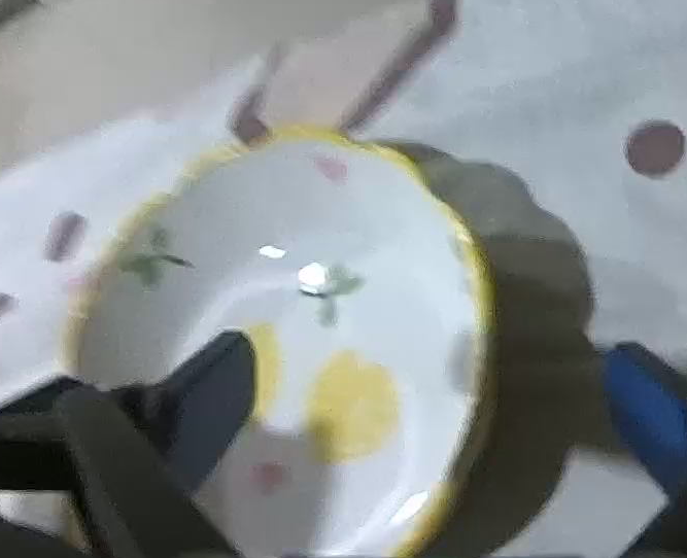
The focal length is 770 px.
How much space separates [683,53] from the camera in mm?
227

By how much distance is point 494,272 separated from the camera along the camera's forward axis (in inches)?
9.18

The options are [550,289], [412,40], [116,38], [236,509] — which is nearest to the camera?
[550,289]

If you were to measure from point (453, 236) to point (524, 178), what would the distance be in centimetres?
5.5

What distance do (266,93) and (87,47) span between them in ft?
5.814

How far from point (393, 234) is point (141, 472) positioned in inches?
6.34

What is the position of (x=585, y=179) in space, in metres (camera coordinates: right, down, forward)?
(0.075, -0.030, 0.229)

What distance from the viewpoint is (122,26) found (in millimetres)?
1833

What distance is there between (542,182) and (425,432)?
86mm

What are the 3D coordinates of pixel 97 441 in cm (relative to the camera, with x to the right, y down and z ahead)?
(-2.8, 1.9, 8.4)

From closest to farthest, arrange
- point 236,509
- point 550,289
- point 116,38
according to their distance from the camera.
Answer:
1. point 550,289
2. point 236,509
3. point 116,38

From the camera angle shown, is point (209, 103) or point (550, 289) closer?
point (550, 289)

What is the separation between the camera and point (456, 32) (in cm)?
27.6

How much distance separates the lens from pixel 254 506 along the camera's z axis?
241mm

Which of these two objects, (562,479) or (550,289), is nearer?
(562,479)

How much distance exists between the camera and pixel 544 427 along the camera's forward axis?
0.208m

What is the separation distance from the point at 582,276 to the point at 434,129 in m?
0.080

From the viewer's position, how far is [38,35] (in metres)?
2.055

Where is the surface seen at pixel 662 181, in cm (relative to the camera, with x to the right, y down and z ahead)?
(9.6, -2.8, 21.6)

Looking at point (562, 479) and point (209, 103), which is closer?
point (562, 479)

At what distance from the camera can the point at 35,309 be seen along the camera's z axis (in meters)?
0.335

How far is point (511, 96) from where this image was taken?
25.4 cm

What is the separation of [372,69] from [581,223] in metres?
0.109
